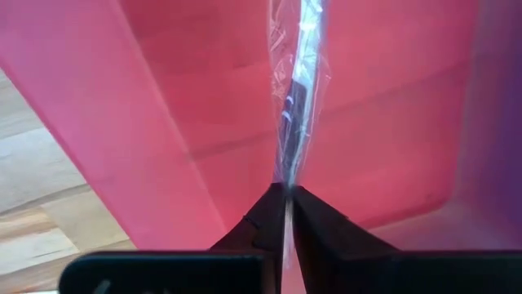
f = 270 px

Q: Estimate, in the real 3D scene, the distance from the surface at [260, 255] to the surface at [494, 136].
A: 0.20 m
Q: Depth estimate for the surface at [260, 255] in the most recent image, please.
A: 0.04 m
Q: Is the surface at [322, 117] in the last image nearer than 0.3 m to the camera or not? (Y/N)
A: Y
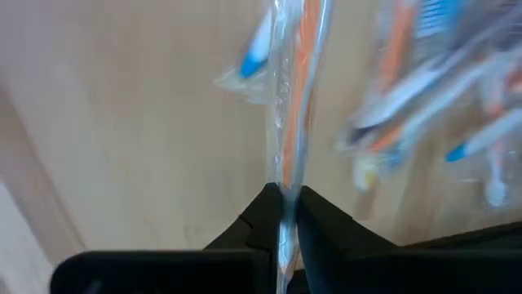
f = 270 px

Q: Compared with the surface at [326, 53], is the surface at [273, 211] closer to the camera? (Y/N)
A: Y
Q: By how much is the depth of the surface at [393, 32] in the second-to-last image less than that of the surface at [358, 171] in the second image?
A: 0.06 m
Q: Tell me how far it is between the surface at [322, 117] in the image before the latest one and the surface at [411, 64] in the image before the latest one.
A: 0.06 m
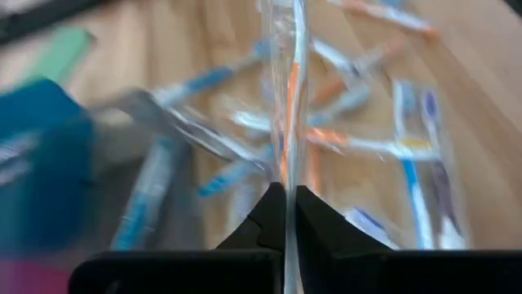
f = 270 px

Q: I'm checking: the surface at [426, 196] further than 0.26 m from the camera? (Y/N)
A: N
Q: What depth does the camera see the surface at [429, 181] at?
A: 0.20 m
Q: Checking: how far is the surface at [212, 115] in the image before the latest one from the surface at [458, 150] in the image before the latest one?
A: 0.19 m
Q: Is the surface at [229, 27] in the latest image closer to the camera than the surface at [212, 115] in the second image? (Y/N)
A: N
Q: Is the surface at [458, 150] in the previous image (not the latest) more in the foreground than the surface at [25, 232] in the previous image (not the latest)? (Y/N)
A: N
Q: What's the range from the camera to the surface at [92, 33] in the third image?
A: 0.43 m
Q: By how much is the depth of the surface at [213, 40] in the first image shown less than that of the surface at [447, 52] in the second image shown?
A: 0.04 m
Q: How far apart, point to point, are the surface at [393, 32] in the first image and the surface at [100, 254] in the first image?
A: 0.15 m
